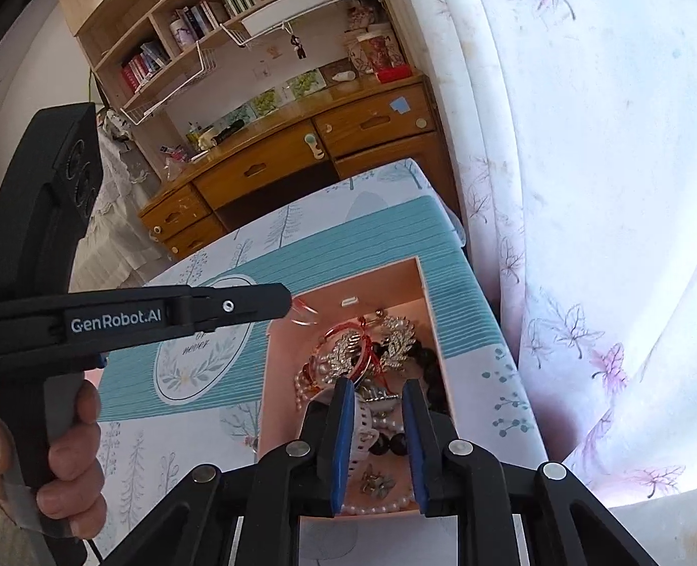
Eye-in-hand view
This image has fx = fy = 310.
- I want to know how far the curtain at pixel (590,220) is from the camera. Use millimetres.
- Somewhere near 199mm.
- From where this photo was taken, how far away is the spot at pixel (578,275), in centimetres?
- I'd say 24.8cm.
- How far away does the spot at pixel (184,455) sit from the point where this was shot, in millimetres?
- I'd estimate 256mm.
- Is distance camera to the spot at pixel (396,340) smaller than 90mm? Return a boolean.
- False
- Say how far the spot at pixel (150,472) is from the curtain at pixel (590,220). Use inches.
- Approximately 20.5in.
